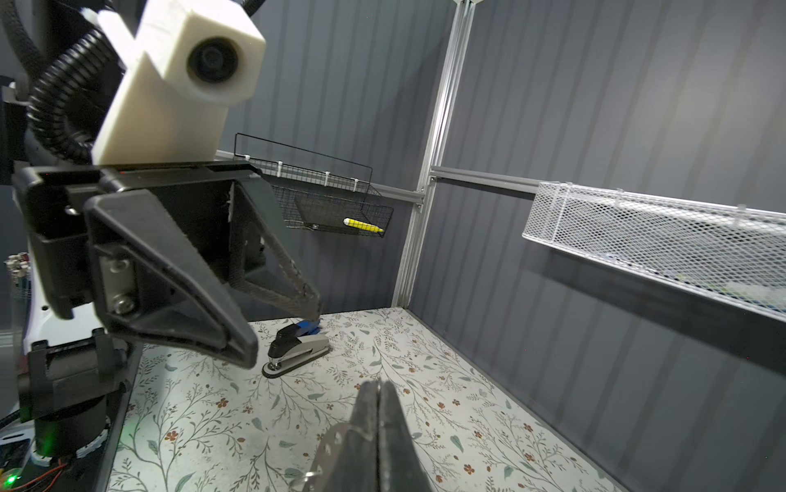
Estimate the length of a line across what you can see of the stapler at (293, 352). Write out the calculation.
Real size: about 8.5 cm
Opposite edges: (282, 329), (300, 366)
Size in the image = sqrt((300 - 282)^2 + (366 - 329)^2) = 41 px
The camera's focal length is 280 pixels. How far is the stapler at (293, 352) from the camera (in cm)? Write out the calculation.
Depth = focal length * real size / size in the image = 280 * 8.5 / 41 = 58.0 cm
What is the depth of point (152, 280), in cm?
12.4
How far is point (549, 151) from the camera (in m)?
0.640
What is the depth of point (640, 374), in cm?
49.3
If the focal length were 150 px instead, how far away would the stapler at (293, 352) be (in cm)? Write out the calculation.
Depth = focal length * real size / size in the image = 150 * 8.5 / 41 = 31.1 cm
